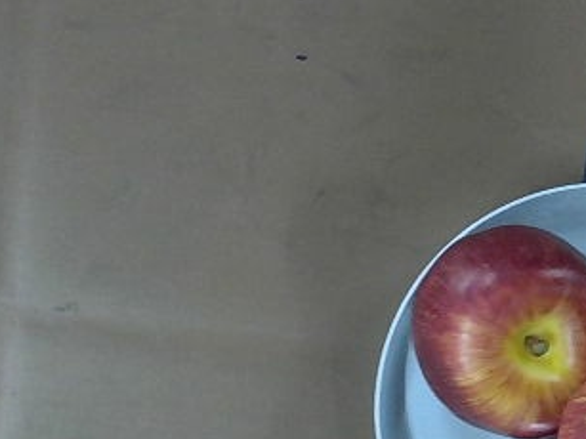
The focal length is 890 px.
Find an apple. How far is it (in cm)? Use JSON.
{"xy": [518, 317], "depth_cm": 30.2}
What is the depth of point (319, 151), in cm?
36.3
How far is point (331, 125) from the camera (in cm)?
36.3
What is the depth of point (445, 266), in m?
0.32
